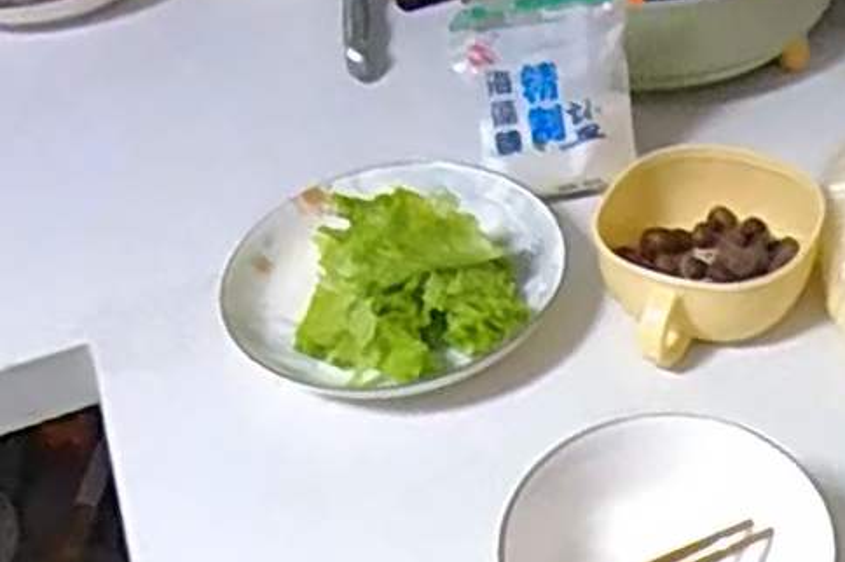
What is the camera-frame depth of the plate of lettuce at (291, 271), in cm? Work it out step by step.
Edge pixels: (221, 275), (564, 275)
Real span across the view ≈ 20.2 cm
Span in pixels = 564 - 221 = 343 px
Focal length ≈ 1190 px
Depth = focal length * real span / span in pixels = 1190 * 20.2 / 343 = 70.1 cm
